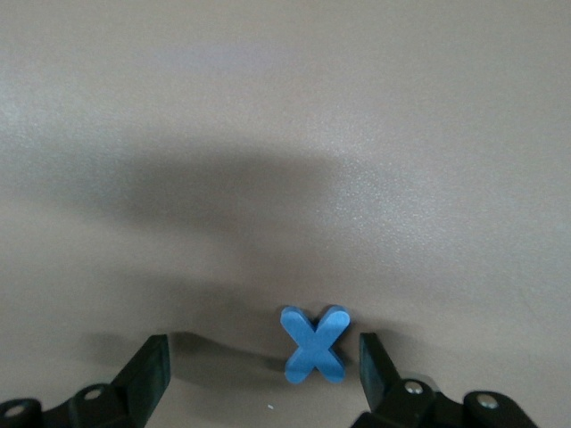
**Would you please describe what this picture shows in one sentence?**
A blue X-shaped piece rests on a plain greyish-beige surface near two black gripper fingers, with soft shadows around it.

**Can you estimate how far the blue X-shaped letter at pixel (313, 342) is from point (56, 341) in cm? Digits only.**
11.0

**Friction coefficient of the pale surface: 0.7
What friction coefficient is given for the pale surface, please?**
It is 0.7.

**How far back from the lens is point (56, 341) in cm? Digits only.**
14.7

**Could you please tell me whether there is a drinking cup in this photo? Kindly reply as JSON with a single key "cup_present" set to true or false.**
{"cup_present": false}

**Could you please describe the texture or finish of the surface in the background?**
It looks mostly plain and smooth, with a fine speckled sheen where the light catches it.

